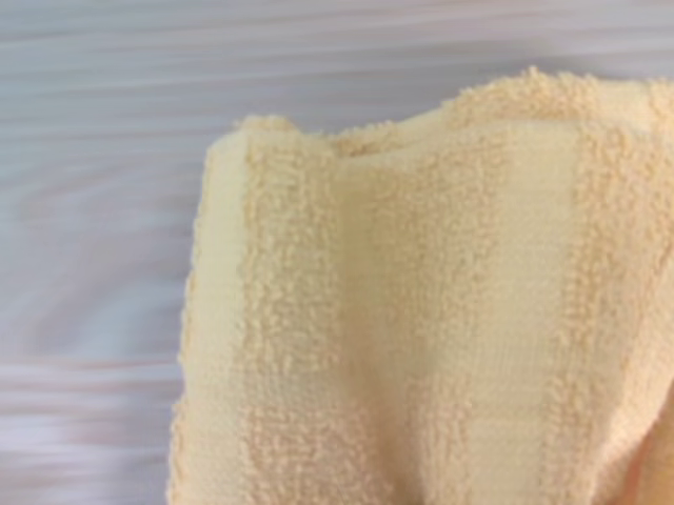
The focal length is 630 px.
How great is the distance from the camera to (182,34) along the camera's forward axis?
143 millimetres

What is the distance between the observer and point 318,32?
0.142 metres

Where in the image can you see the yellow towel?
(422,316)

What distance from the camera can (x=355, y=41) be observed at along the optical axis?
141mm

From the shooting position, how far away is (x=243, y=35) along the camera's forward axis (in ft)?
0.467

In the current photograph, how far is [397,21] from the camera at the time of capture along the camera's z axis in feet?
0.464

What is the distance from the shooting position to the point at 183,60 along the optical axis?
14.2 cm

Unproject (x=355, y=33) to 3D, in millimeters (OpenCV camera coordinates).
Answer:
(2, -50, 141)

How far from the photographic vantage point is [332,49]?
0.463ft

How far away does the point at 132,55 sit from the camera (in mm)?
143

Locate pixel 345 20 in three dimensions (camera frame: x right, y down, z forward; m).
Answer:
(0.000, -0.053, 0.142)

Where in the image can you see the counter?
[96, 126]
